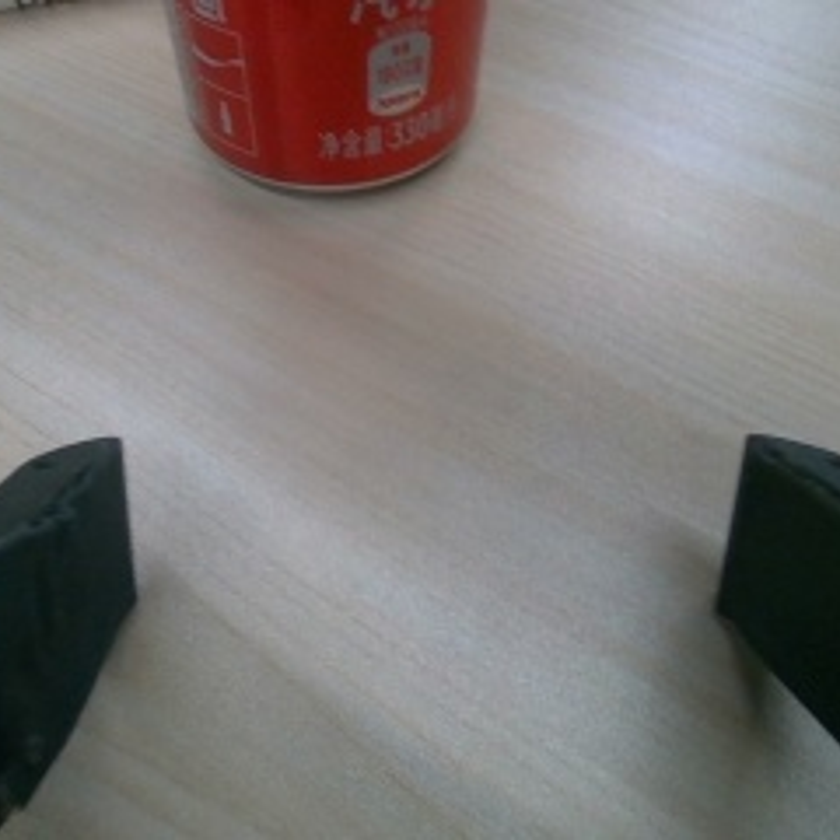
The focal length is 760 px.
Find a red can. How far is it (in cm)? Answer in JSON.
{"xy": [327, 82], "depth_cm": 12.1}
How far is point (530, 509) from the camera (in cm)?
11.1
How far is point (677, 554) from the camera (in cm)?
10.8
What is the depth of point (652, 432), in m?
0.118
